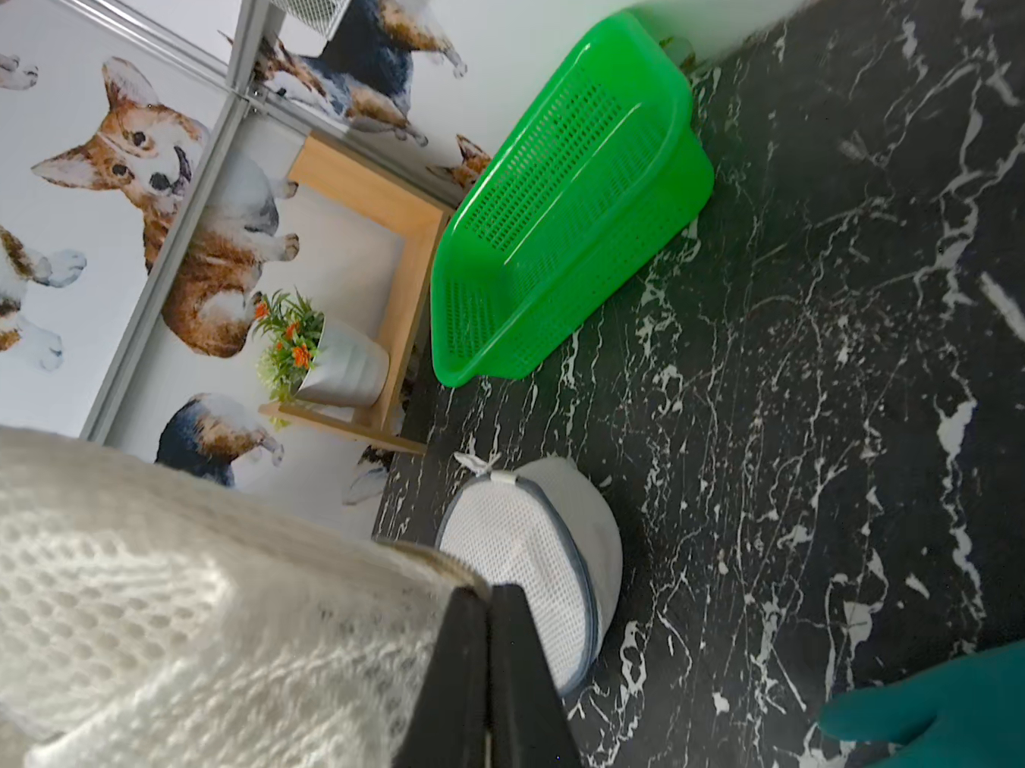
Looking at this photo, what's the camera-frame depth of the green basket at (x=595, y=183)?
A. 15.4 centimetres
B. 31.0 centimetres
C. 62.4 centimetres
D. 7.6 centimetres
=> C
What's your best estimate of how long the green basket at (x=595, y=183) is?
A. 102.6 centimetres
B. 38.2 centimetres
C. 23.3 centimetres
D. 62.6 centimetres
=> B
